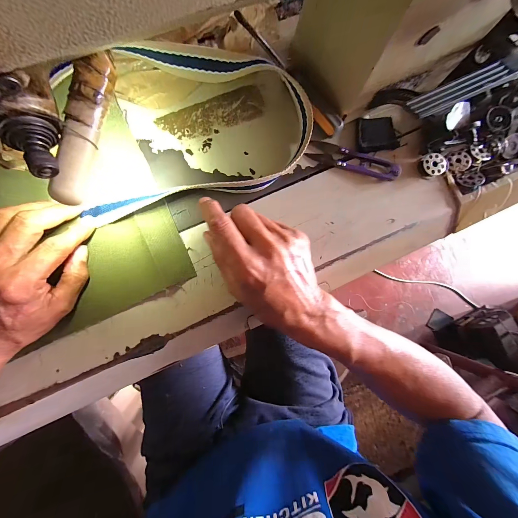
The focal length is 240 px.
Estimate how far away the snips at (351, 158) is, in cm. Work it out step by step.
Opposite edges: (310, 146), (400, 172)
Actual span ~ 10.2 cm
Span in pixels = sqrt((400 - 310)**2 + (172 - 146)**2) = 94 px
Distance from the camera = focal length * actual span / span in pixels = 240 * 10.2 / 94 = 26.0 cm
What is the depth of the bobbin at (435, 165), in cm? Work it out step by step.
Opposite edges: (418, 165), (448, 165)
Actual span ~ 3.3 cm
Span in pixels = 448 - 418 = 30 px
Distance from the camera = focal length * actual span / span in pixels = 240 * 3.3 / 30 = 26.4 cm
